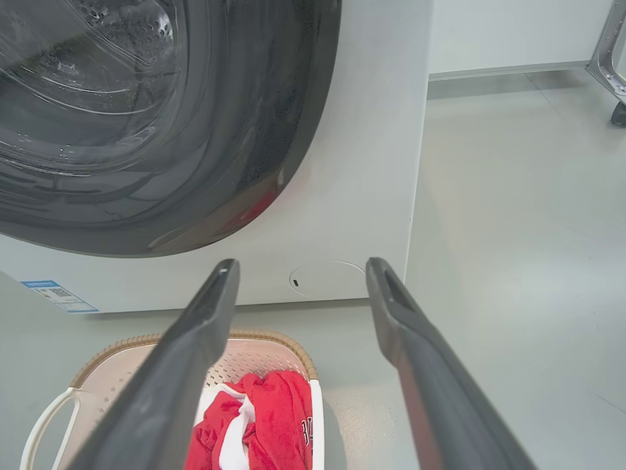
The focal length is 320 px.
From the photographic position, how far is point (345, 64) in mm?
263

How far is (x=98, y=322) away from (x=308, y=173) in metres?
0.56

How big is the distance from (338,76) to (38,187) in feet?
1.10

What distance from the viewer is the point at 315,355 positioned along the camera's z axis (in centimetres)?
51.2

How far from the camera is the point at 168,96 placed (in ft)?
0.96

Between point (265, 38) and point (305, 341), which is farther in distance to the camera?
point (305, 341)

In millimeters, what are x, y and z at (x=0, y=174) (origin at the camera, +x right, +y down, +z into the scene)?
(-332, -65, 333)

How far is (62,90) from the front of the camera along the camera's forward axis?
0.32 metres

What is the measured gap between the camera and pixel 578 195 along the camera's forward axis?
630mm

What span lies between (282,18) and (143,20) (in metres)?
0.14

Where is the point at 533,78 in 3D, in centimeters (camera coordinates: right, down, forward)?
(65.3, -46.4, 96.4)

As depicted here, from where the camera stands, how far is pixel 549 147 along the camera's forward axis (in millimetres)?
745

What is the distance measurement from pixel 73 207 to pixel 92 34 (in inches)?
7.00

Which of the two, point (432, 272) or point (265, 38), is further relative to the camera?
point (432, 272)

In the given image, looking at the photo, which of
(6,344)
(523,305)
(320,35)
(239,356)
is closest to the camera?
(320,35)

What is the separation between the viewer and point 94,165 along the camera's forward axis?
0.34 meters

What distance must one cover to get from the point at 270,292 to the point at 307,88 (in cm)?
35.2

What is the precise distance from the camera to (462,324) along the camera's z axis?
0.50 m

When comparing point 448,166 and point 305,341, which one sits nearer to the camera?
point 305,341

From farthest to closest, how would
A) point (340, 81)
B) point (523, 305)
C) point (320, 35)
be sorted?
1. point (523, 305)
2. point (340, 81)
3. point (320, 35)

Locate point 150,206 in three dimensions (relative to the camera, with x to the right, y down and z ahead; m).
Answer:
(-0.175, -0.030, 0.346)

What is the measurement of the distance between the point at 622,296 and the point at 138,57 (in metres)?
0.71

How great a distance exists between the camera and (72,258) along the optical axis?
0.45 meters
